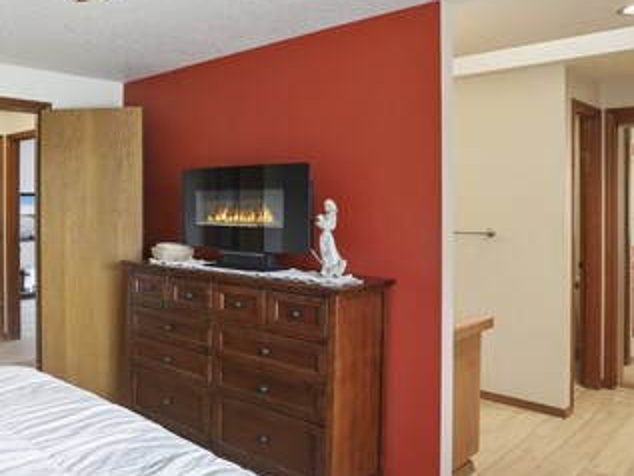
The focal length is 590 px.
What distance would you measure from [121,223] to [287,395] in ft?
5.71

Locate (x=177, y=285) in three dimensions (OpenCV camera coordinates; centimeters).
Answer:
(-80, 27, 328)

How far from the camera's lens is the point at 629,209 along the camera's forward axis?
196 inches

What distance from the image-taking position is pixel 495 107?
440 cm

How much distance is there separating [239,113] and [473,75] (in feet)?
5.74

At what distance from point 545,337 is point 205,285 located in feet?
7.81

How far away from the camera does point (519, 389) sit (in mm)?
4425

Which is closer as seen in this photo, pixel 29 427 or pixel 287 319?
pixel 29 427

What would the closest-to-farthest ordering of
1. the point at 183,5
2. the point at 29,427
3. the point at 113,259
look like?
the point at 29,427
the point at 183,5
the point at 113,259

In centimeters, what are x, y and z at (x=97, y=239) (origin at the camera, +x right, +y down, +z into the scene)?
(-147, 1, 376)

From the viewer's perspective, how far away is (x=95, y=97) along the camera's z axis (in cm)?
413

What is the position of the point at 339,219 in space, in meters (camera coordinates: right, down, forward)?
(0.09, -0.10, 3.17)

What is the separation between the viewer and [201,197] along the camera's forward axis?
11.6ft

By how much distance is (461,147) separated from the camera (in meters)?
4.54

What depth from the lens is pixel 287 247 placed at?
10.2ft

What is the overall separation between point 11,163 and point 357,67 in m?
3.92

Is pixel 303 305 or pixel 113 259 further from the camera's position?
pixel 113 259

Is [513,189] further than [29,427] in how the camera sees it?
Yes

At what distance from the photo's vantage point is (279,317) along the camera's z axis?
111 inches

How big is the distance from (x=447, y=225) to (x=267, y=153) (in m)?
1.15

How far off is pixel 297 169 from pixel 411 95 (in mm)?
644

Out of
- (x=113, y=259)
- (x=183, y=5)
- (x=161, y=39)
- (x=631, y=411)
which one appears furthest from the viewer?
(x=631, y=411)

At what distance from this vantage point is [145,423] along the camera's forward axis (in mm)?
1723
